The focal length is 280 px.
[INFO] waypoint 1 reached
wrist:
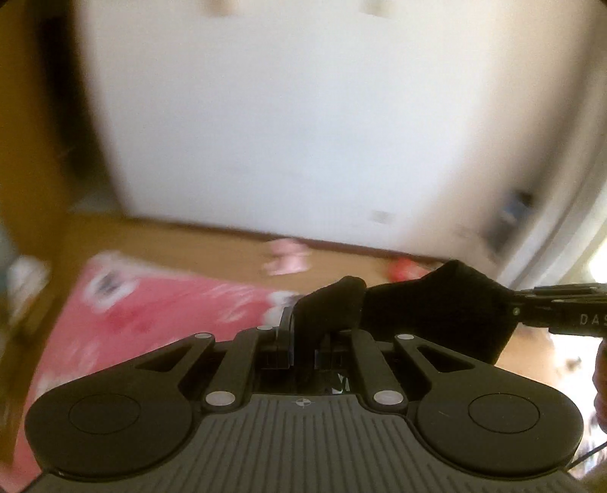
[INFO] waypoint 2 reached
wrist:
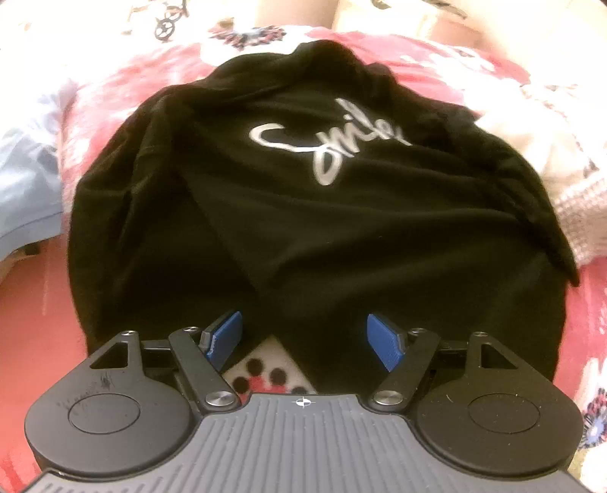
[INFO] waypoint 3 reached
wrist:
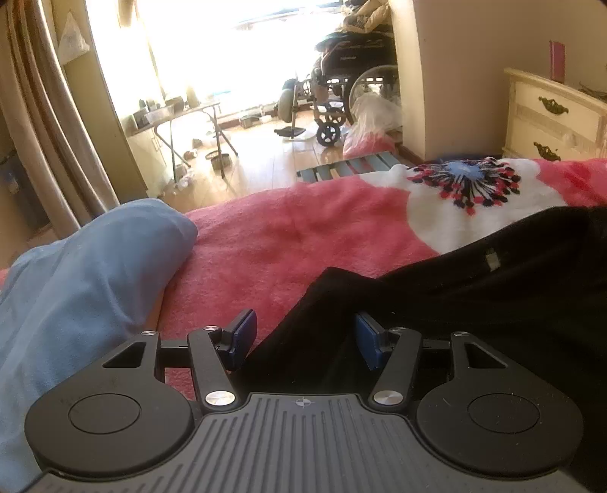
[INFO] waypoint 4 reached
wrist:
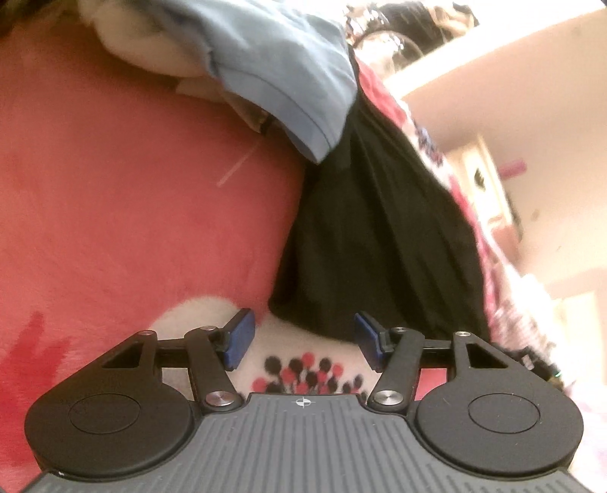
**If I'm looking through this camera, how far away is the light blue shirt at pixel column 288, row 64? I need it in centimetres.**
13.7 cm.

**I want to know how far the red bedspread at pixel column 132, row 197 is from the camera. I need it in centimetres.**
13.4 cm.

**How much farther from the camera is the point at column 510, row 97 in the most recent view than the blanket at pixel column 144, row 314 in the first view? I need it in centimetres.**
20.8 cm.

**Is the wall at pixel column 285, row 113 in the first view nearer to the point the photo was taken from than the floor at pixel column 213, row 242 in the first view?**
Yes.

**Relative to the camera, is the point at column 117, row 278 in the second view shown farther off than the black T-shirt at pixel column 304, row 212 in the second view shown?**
No.

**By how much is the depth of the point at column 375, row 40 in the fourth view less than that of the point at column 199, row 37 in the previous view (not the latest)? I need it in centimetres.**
53.7 cm.

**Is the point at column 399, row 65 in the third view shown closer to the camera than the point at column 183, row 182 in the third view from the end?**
No.

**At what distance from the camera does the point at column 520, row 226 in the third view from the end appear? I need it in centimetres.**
22.7 cm.

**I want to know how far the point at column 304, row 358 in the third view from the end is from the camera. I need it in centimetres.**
16.3 cm.

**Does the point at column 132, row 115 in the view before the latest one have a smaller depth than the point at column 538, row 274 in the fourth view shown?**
No.

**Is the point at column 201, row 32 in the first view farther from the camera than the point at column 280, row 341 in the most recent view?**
Yes.

